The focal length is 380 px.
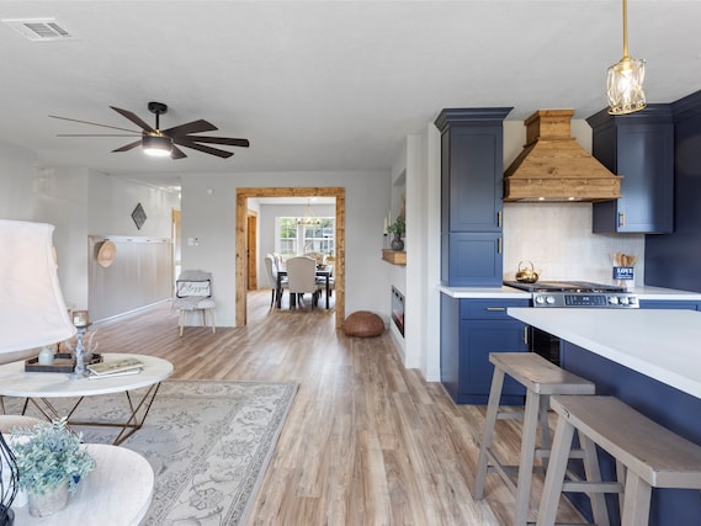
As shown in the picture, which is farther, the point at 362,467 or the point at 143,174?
the point at 143,174

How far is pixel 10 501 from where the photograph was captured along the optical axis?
821 millimetres

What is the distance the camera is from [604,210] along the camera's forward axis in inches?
137

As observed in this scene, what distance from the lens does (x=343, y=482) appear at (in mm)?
2006

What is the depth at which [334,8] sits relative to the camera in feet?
6.15

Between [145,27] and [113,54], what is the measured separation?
44cm

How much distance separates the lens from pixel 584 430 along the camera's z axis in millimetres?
1198

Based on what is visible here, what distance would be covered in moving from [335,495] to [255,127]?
3171 millimetres

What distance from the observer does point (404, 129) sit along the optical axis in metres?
3.81

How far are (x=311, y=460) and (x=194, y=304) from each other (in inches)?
151

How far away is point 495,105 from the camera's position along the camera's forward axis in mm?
3166

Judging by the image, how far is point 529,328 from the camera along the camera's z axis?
3.01 metres

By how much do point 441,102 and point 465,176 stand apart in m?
0.63

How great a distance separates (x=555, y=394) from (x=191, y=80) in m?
2.86

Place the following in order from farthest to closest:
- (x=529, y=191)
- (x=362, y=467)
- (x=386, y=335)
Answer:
(x=386, y=335)
(x=529, y=191)
(x=362, y=467)

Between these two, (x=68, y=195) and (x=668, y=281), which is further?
(x=68, y=195)

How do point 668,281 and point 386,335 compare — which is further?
point 386,335

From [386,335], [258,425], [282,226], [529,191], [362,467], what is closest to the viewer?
[362,467]

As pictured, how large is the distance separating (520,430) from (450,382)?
676 mm

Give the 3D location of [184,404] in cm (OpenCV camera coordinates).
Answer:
(-130, 111, 293)

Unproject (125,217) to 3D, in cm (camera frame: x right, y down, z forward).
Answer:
(-390, -79, 644)

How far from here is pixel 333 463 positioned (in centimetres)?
217

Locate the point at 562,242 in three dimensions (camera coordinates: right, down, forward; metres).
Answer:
(1.97, -0.19, 3.66)
